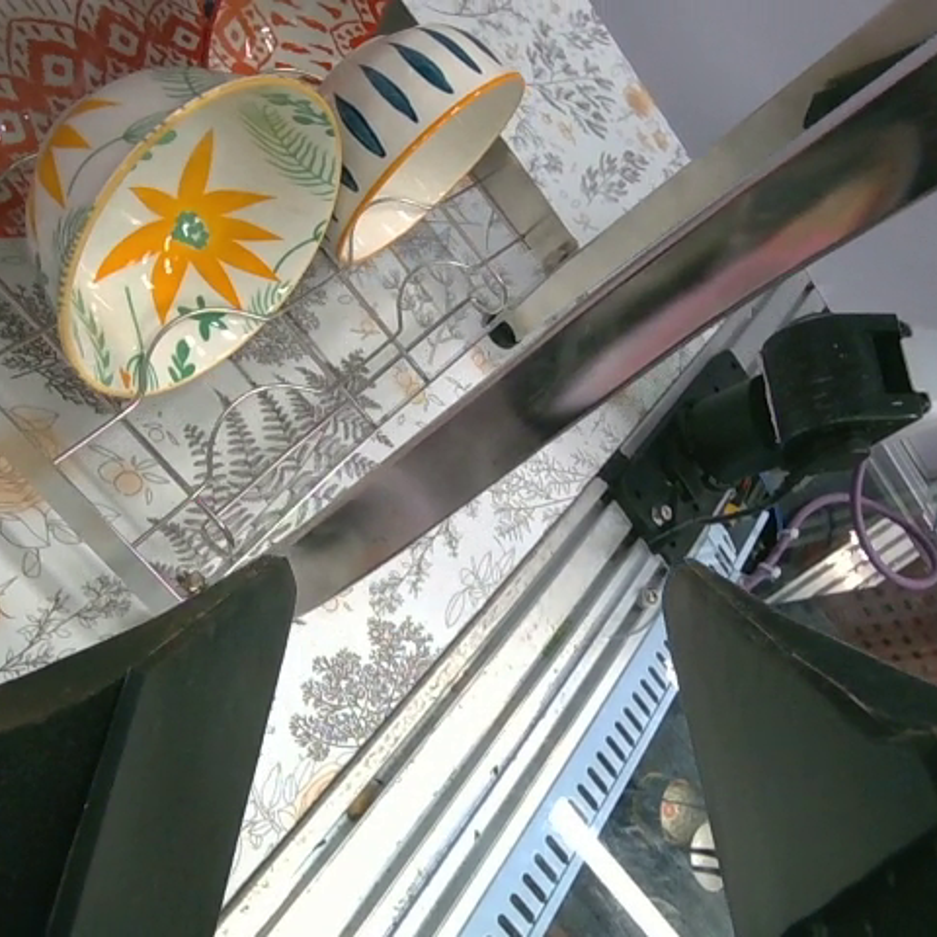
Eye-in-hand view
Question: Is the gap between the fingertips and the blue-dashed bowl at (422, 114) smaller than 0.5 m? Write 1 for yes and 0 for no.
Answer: 1

